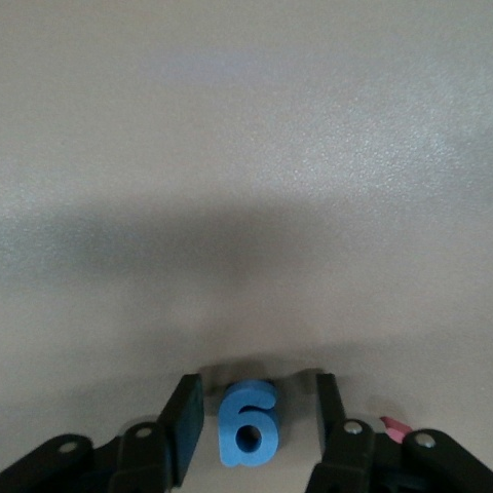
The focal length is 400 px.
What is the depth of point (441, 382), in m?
0.161
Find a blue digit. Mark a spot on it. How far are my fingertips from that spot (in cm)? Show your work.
Where the fingertips would meet: pixel (258, 392), depth: about 16.4 cm
Blue digit: pixel (247, 415), depth: about 15.3 cm
Ahead = object depth - fingertip depth = 15.3 - 16.4 = -1.1 cm
Right of the fingertips: about -0.4 cm
Down from the fingertips: about 0.5 cm
Distance = sqrt(ahead^2 + right^2 + down^2) = sqrt((-1.1)^2 + (-0.4)^2 + 0.5^2) = 1.3 cm
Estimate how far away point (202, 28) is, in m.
0.143
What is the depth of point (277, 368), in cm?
15.9
